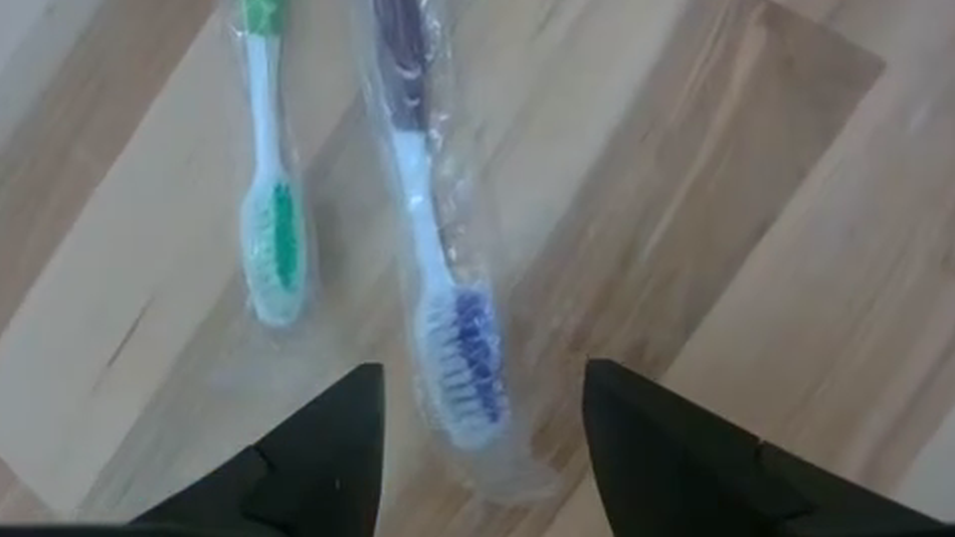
Query: If y grows downward from the top of the photo, does the slim handle at [399, 51] have a smaller y than the toothbrush at [457, 326]?
Result: Yes.
Query: After mirroring the image top-to-bottom, which would appear higher, the slim handle at [399, 51] or the toothbrush at [457, 326]?
Result: The toothbrush.
